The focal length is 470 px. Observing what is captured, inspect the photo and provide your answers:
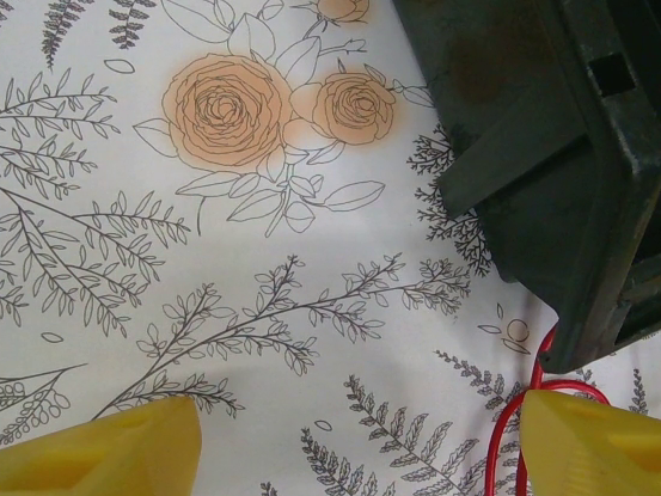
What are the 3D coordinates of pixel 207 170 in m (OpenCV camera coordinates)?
(-0.038, -0.024, 0.145)

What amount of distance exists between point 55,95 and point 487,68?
0.127 m

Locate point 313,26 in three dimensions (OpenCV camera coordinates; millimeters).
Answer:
(-6, -75, 158)

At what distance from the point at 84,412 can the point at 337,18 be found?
146 mm

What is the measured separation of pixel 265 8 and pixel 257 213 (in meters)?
0.071

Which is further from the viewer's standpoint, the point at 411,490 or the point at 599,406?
the point at 411,490

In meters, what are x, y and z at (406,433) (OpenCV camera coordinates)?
(0.023, 0.055, 0.137)

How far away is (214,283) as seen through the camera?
13.9 cm

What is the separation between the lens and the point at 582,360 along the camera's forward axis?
0.112m

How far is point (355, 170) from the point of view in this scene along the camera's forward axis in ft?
0.494

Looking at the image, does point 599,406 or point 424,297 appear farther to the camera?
point 424,297

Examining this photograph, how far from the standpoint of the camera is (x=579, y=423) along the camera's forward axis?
7.4cm

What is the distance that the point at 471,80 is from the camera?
0.126 metres

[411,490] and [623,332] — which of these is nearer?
[623,332]

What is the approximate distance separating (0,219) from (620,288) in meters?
0.162

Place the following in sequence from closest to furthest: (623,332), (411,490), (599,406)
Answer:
(599,406) < (623,332) < (411,490)

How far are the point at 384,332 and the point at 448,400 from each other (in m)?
0.029

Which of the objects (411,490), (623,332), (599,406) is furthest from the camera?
(411,490)

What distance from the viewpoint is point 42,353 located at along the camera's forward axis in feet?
0.429

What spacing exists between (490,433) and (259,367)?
0.239ft

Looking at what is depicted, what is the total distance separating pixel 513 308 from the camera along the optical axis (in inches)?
5.83

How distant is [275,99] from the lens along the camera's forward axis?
0.152 meters

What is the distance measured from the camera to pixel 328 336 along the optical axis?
0.460ft
